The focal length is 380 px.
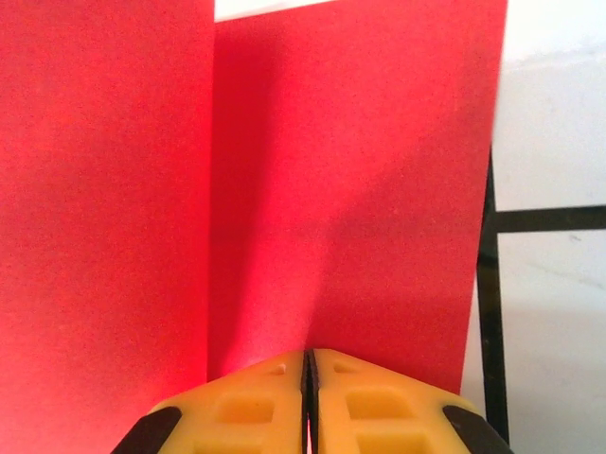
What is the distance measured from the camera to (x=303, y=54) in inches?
3.11

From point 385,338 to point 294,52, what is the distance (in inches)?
2.56

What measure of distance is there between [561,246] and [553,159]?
1.5cm

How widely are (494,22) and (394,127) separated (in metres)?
0.024

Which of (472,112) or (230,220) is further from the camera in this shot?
(230,220)

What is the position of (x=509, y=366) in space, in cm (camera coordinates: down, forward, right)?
(2.6, 7.0, 3.9)

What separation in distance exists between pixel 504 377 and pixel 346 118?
0.060 m

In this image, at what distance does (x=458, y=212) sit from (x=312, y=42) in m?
0.046

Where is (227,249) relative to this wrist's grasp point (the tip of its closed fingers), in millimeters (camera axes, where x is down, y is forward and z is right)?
(-30, 2, -21)

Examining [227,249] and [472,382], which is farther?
[227,249]

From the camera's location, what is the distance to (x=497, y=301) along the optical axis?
69mm

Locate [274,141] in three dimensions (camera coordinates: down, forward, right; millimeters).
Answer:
(-20, 85, -6)

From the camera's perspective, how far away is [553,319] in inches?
2.57

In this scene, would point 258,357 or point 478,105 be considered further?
point 258,357

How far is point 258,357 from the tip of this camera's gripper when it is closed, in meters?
0.014

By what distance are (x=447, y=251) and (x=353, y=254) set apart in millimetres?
19

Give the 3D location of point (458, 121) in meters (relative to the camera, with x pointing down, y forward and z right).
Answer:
(-0.020, 0.069, 0.029)

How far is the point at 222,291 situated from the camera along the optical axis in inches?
3.84

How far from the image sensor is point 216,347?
3.99 inches

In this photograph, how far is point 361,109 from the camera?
0.076 m

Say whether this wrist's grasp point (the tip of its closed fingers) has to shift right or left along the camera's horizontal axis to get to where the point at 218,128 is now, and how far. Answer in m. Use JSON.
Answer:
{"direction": "left", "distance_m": 0.022}

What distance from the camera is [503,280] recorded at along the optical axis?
0.068 m

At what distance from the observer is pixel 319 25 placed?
7.6 centimetres

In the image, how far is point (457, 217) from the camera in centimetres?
7.2
